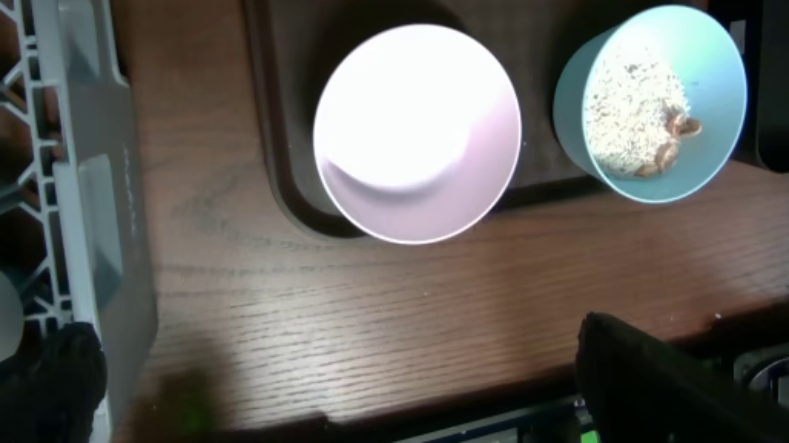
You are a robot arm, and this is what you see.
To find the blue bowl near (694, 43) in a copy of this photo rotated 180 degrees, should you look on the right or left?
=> left
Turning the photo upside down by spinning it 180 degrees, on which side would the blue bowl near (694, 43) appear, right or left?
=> left
